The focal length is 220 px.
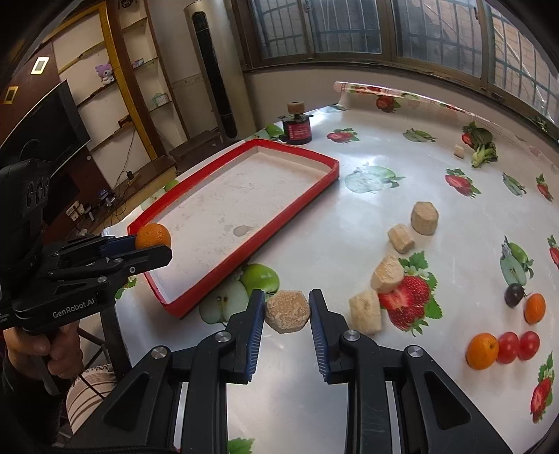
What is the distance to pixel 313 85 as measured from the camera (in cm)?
133.9

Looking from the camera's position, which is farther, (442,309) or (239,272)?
(239,272)

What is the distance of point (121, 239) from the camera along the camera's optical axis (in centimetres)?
15.9

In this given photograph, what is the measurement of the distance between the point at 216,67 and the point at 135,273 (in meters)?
1.952

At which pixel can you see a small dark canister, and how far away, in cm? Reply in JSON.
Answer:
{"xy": [297, 131], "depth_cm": 39.8}

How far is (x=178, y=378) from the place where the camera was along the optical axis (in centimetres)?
6.5

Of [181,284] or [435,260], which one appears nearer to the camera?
[435,260]

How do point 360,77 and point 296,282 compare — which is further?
point 360,77

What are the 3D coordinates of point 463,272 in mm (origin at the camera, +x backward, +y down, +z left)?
(-182, 36, -205)

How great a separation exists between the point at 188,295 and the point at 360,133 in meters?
0.460

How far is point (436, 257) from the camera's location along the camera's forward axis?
0.202 metres

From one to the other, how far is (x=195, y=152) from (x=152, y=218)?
123.7 cm

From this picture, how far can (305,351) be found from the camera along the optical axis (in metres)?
0.170

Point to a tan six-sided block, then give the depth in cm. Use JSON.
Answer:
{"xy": [287, 310], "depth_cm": 11.2}

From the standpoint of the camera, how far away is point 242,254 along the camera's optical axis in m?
0.226

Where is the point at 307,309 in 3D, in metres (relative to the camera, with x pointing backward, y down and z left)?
(-0.114, 0.038, -0.012)

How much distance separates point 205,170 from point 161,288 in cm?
22.7

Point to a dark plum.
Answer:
(514,295)

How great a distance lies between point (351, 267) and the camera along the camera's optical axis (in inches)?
8.56

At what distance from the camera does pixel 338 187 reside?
0.307 metres
